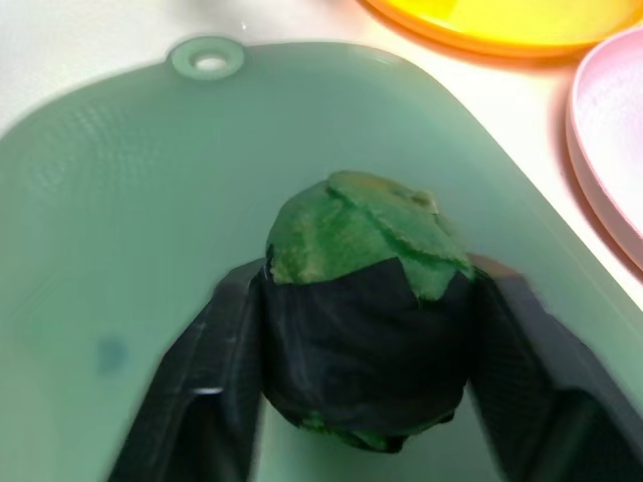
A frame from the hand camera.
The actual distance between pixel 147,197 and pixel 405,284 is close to 11.6 centimetres.
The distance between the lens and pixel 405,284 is 6.8 centimetres.
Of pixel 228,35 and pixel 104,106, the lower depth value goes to pixel 104,106.
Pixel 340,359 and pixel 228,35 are 19.5 centimetres apart.
